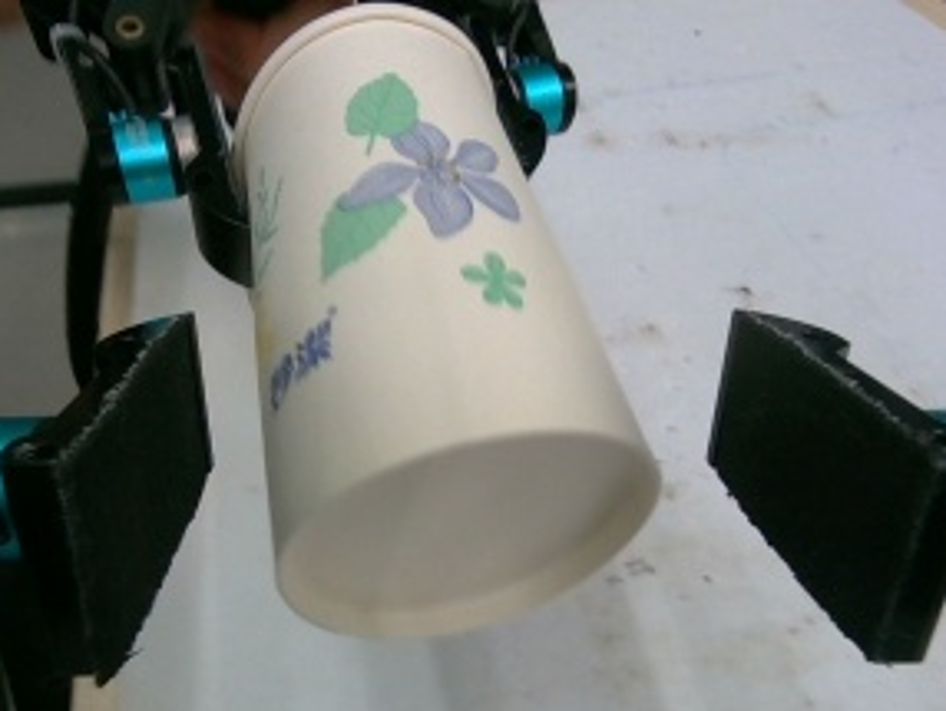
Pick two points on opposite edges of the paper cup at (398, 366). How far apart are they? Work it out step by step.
Physical span ≈ 10.5 cm
Opposite edges: (268, 63), (505, 613)
Apparent span = √((505 − 268)² + (613 − 63)²) = 599 px
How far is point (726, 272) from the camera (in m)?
0.314
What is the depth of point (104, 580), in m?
0.075
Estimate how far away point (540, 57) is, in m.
0.149
